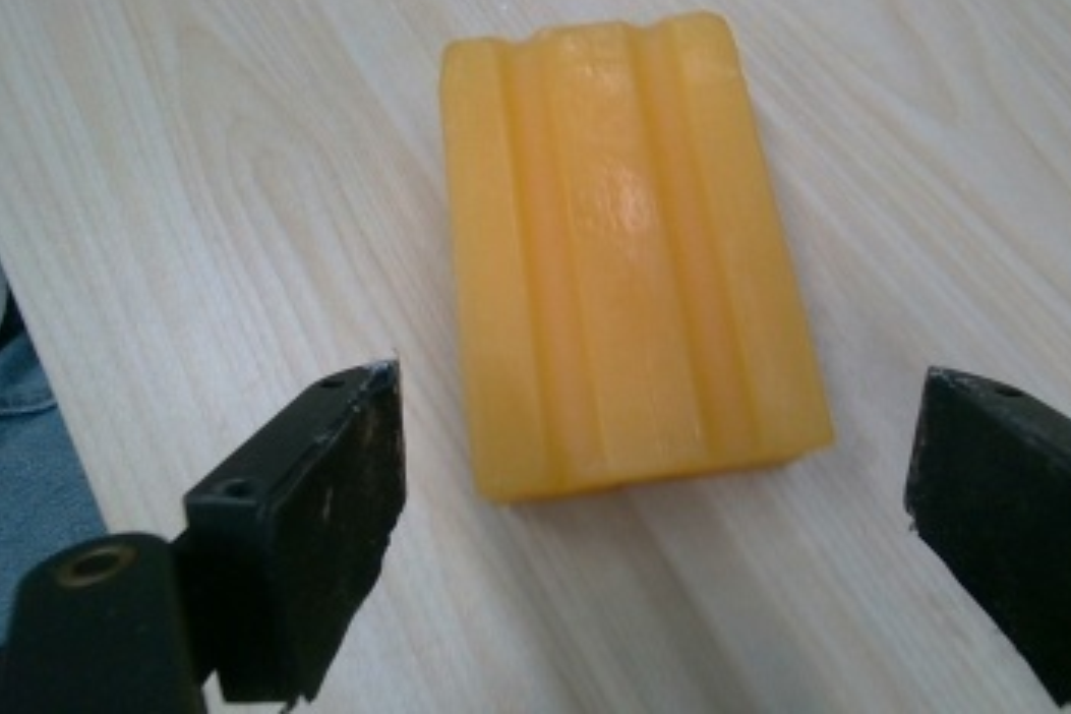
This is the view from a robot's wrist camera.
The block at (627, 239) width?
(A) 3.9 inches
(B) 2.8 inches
B
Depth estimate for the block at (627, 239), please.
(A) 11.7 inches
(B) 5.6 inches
B
